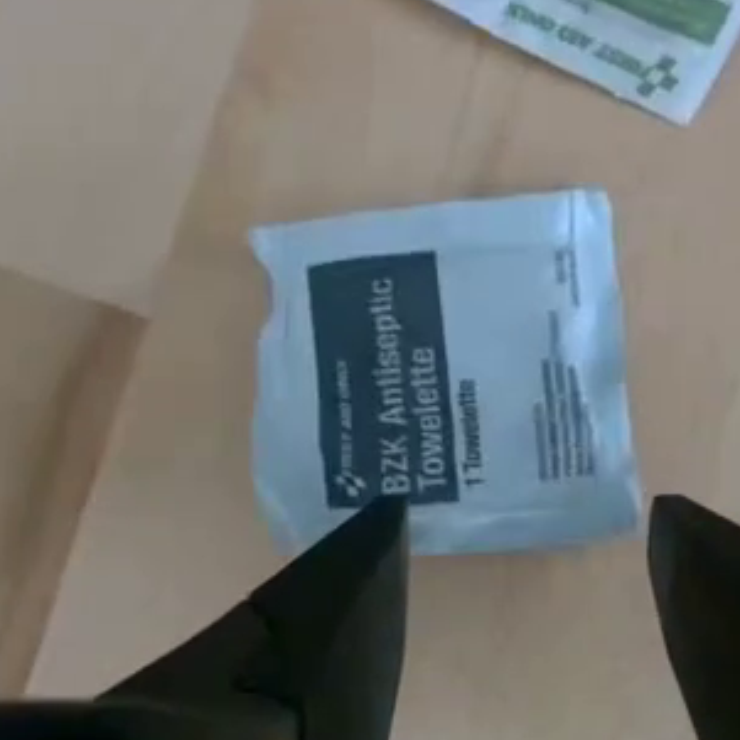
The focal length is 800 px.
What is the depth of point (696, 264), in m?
0.117
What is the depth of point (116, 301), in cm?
12.2
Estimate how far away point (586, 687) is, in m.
0.116
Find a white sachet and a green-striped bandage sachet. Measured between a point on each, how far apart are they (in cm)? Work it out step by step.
White sachet: pixel (441, 342), depth ≈ 11.8 cm
Green-striped bandage sachet: pixel (633, 15), depth ≈ 11.8 cm
Difference in the image plane ≈ 5.6 cm
Depth difference = 11.8 - 11.8 = 0.0 cm
Distance = √(difference in the image plane² + depth difference²) = √(5.6² + 0.0²) = 5.6 cm
